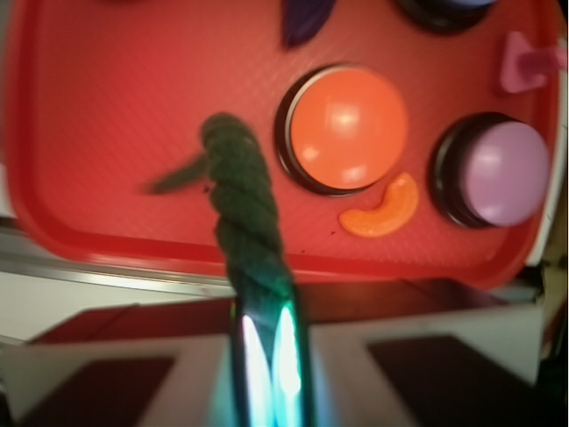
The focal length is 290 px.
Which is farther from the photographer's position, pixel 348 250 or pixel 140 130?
pixel 348 250

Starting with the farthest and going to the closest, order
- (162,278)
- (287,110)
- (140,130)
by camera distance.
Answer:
(162,278) → (140,130) → (287,110)

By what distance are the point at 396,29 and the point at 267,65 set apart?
0.09 metres

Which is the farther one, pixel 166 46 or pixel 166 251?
pixel 166 251

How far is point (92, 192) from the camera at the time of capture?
0.675 ft

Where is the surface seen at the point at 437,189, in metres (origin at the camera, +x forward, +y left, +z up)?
(0.209, -0.122, 0.021)

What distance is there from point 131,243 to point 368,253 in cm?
17.9

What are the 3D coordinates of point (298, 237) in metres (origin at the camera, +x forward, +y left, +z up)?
(0.221, -0.021, -0.015)

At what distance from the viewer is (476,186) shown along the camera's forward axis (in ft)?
0.61

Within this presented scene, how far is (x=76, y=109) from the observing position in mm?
191

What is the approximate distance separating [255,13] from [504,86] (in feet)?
0.59

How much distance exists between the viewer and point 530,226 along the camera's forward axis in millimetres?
217

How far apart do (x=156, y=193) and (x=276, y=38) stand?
132mm

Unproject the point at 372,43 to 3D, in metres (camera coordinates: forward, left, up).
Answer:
(0.188, -0.068, 0.116)

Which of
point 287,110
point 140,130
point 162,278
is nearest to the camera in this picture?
point 287,110

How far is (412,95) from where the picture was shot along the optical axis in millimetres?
198

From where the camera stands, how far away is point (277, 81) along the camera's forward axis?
19.2 cm

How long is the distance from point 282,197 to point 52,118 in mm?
170

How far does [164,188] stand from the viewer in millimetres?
207

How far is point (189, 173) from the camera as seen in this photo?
206 millimetres

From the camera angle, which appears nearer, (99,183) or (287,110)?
(287,110)

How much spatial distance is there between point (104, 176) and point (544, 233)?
36.1 cm

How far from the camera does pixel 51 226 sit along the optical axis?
0.670 ft
